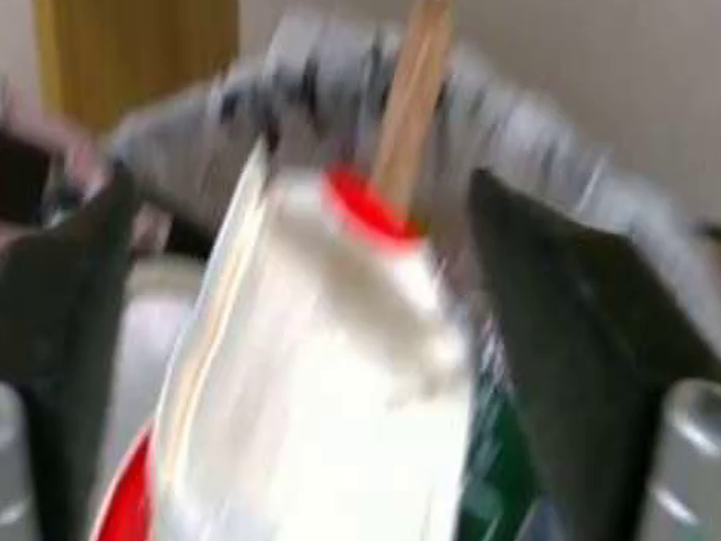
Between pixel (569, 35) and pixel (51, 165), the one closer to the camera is pixel (51, 165).
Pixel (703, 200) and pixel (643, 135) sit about 4.0 inches from each other.
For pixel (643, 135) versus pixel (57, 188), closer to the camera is pixel (57, 188).
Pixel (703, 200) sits 40.3 inches from the camera.
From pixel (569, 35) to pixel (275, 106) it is 30.6 inches.
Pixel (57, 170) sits 10.0 inches from the camera.
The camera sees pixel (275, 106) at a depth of 10.8 inches.
